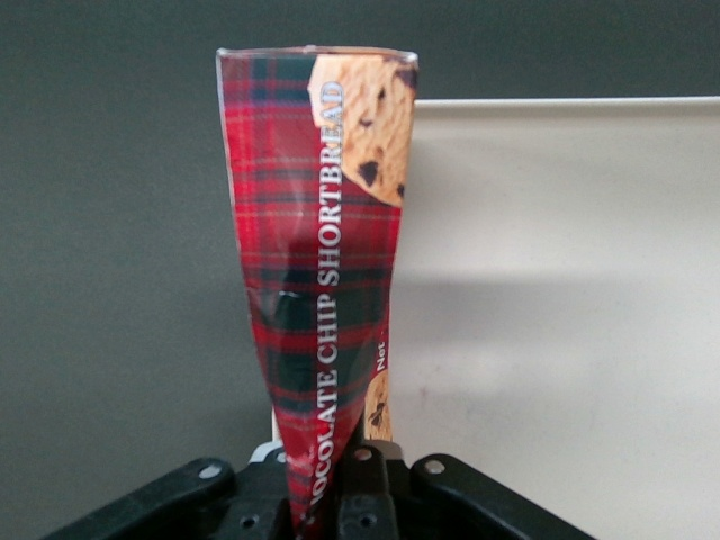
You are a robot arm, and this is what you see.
How much distance separates the camera from the box located at <321, 259> in inches? Roughly is fine. Answer in JSON.

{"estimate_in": 3}

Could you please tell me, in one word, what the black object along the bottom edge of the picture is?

Gripper

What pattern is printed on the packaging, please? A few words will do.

Red and dark green tartan plaid

The tray located at <563, 316> is how far from the camera in inches? Roughly is fine. Answer in JSON.

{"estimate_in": 8}

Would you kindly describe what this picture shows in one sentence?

A black gripper holds a red plaid package of chocolate chip shortbread upright in front of a dark grey surface and a white, tray-like object.

